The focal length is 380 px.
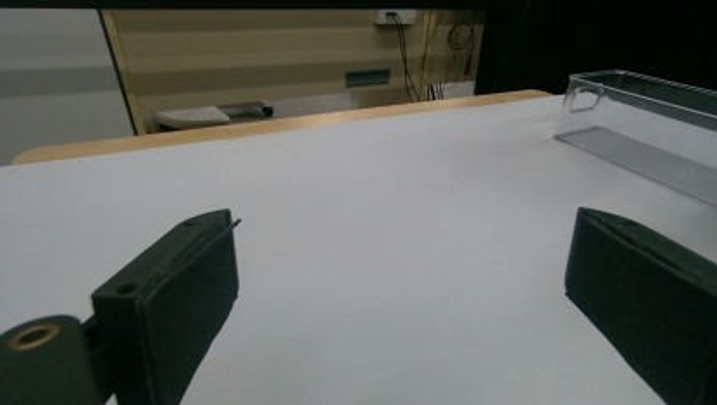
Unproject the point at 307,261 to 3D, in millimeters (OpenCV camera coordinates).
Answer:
(-33, 38, 245)

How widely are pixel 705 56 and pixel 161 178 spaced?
4.452 feet

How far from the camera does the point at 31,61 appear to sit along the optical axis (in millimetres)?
1074

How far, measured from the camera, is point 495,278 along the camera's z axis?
0.236 metres

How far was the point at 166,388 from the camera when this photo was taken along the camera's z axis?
0.065 metres

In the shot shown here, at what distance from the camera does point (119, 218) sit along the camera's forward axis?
0.276 meters

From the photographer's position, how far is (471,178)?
1.157 ft

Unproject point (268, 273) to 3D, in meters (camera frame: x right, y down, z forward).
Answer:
(-0.056, 0.044, 0.233)

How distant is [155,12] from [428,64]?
1.084m

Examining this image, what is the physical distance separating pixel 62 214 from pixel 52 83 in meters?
1.152

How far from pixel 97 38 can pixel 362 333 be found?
133.8cm

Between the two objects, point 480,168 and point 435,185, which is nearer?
point 435,185

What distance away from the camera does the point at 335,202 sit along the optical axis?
307 millimetres

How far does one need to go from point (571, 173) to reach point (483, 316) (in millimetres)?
234

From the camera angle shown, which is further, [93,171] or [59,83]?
[59,83]

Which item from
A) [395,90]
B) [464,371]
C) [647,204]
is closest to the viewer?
[464,371]

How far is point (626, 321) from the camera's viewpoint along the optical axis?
0.254 feet

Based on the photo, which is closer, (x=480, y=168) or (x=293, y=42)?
(x=480, y=168)

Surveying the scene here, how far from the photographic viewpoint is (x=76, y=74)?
44.75 inches

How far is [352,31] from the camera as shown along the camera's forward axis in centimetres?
146.0

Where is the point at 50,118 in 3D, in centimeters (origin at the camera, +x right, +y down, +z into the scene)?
(-95.4, -26.2, 115.9)

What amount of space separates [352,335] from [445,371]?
50mm

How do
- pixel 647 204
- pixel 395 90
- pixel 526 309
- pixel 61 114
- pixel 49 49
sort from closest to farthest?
1. pixel 526 309
2. pixel 647 204
3. pixel 49 49
4. pixel 61 114
5. pixel 395 90
